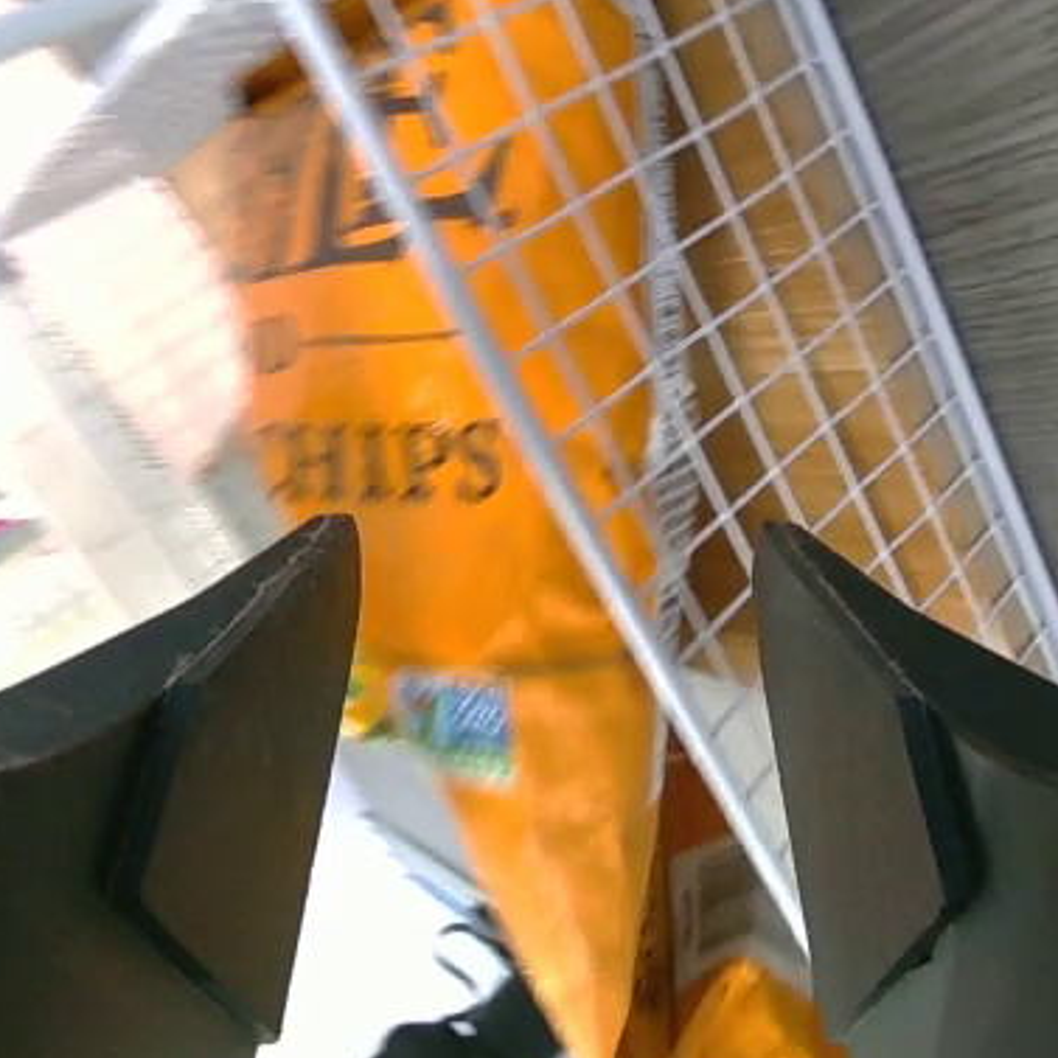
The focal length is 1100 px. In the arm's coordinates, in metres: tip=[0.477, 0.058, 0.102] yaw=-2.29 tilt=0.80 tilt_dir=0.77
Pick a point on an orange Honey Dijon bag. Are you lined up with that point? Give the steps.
Orange Honey Dijon bag: at (495, 663)
Going straight down, the gripper lands at: (892, 264)
Error right in the image: about -0.008 m
Error up in the image: about -0.038 m
Image right, in the arm's axes = (cos(yaw), sin(yaw)) = (cos(-2.29), sin(-2.29)) = (-0.659, -0.752)
Image up, in the arm's axes = (-sin(yaw), cos(yaw)) = (0.752, -0.659)
Move = error right * image right + error up * image up = -0.008 * (-0.659, -0.752) + (-0.038) * (0.752, -0.659) = (-0.023, 0.031) m
Goal = tip + move = (0.477, 0.058) + (-0.023, 0.031) = (0.454, 0.089) m
Length of the move = sqrt((-0.023)^2 + 0.031^2) = 0.039 m
Lined up (within 0.02 m)? 0.039 >= 0.02, so no
